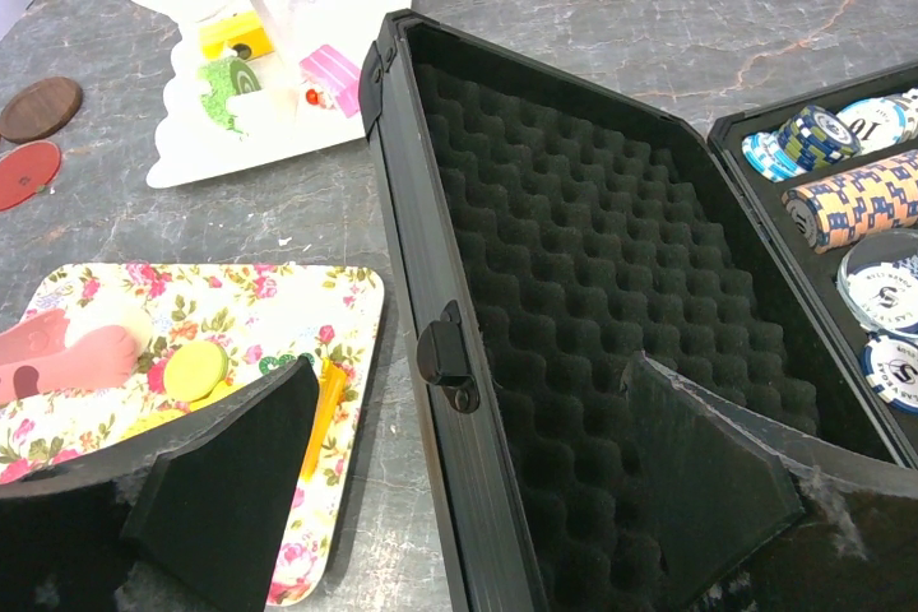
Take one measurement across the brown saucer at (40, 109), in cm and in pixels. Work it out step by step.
Actual size ≈ 8.9 cm
Edges: (2, 137), (76, 84)
Size in the image = √((76 - 2)² + (137 - 84)²) = 91 px
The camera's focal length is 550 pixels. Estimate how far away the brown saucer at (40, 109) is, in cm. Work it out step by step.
Distance = focal length · actual size / size in the image = 550 · 8.9 / 91 = 53.8 cm
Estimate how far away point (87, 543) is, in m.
0.060
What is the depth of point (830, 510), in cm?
6.7
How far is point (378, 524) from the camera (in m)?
0.321
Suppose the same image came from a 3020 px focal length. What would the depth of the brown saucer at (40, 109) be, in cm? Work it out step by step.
Distance = focal length · actual size / size in the image = 3020 · 8.9 / 91 = 295.4 cm
